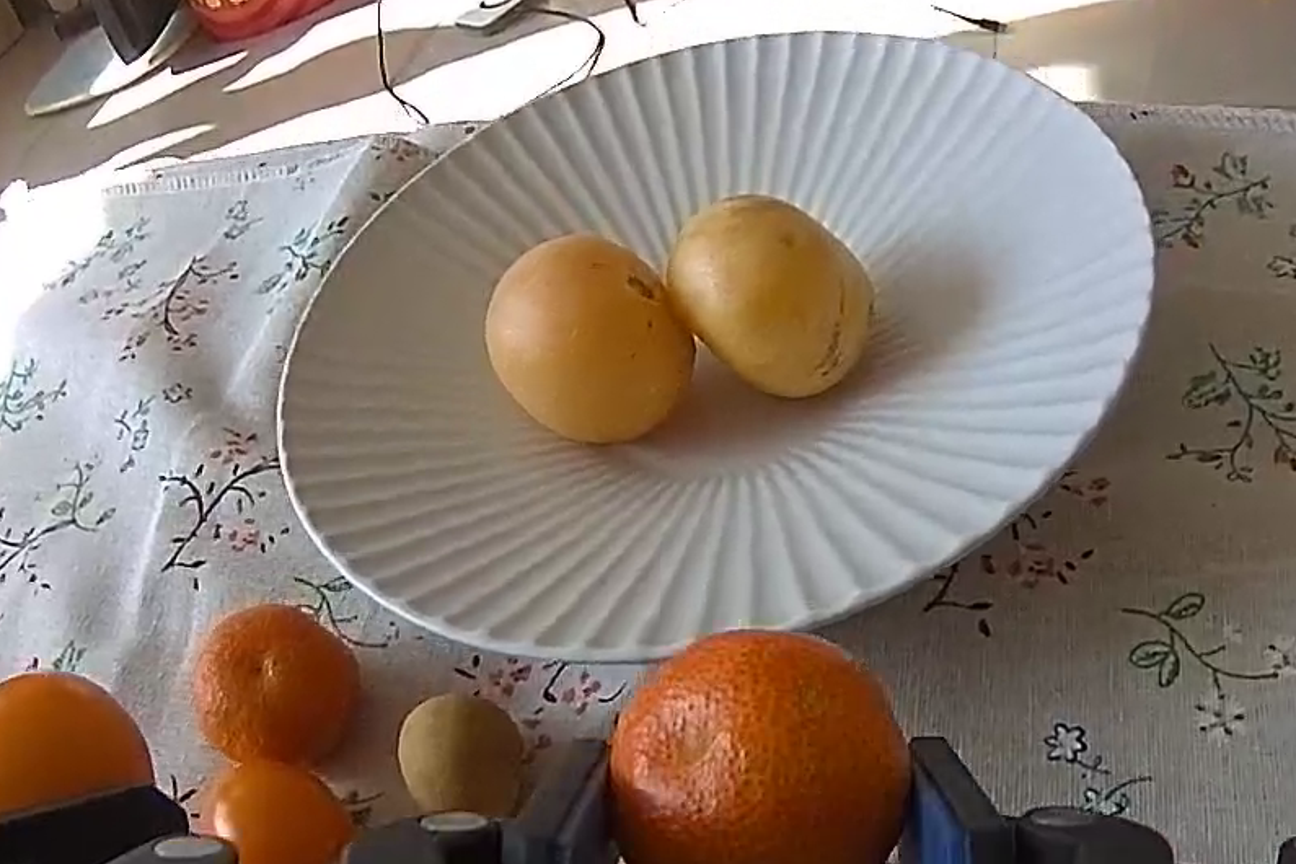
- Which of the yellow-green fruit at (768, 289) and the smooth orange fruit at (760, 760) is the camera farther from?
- The yellow-green fruit sits farther back.
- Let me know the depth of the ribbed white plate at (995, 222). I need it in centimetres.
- The camera is 28.5 cm from the ribbed white plate at (995, 222).
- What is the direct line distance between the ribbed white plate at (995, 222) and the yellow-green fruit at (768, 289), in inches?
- About 2.5 in.
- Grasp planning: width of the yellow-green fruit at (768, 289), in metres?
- About 0.049 m across.
